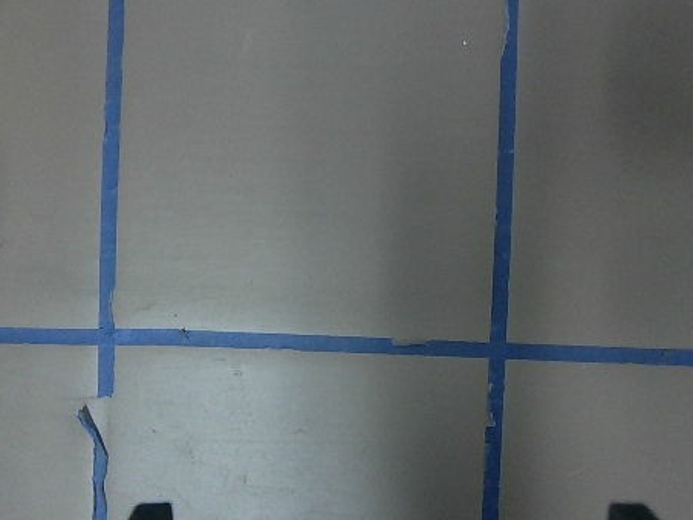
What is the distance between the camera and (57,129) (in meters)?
0.434

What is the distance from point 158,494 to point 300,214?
0.194m

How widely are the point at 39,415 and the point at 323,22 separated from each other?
299 mm

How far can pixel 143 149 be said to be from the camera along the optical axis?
43.4 cm

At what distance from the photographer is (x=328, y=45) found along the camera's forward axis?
43.4cm

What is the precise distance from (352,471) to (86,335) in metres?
0.184

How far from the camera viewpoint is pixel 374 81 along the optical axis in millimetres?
434

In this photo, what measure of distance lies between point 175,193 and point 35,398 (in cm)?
15.4

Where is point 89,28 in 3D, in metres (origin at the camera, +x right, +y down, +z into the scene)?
(-0.158, -0.142, 0.433)

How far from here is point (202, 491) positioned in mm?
435

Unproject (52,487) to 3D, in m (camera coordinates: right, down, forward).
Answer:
(-0.182, 0.141, 0.435)

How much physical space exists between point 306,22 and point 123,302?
20.5 cm

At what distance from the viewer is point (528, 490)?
0.435 m

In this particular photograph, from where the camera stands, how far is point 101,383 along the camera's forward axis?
1.425ft

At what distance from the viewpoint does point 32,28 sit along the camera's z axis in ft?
1.421

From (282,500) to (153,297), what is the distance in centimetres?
14.8

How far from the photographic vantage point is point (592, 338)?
435mm

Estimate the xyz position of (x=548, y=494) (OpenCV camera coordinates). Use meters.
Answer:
(0.123, 0.144, 0.435)
